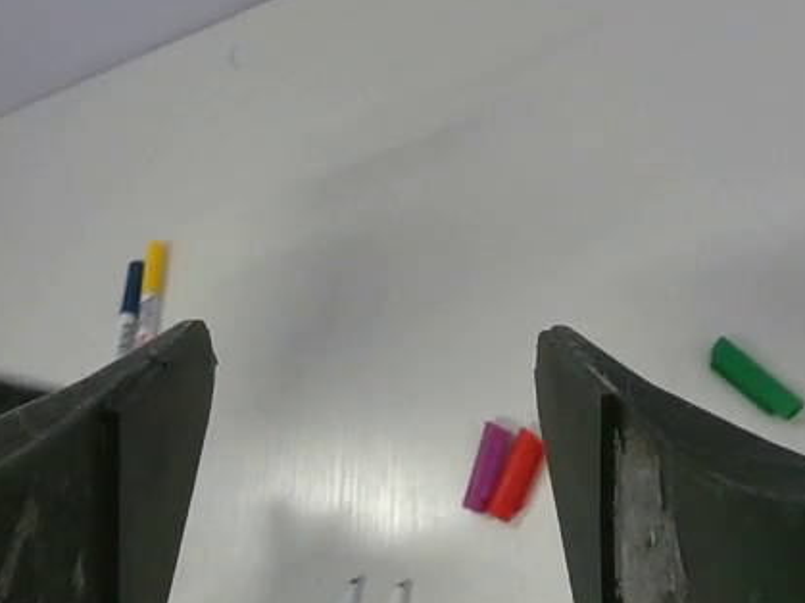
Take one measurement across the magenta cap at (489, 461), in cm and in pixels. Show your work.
Physical size ≈ 4.0 cm
Opposite edges: (475, 511), (501, 425)
Size in pixels = √((501 − 475)² + (511 − 425)²) = 90 px
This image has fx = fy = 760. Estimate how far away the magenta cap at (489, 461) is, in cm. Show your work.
Depth = focal length × physical size ÷ size in pixels = 760 × 4.0 ÷ 90 = 33.8 cm
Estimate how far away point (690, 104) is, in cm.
40.4
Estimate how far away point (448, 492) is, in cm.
35.5
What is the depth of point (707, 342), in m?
0.337
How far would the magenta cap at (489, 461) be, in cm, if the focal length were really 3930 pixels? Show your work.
Depth = focal length × physical size ÷ size in pixels = 3930 × 4.0 ÷ 90 = 174.7 cm
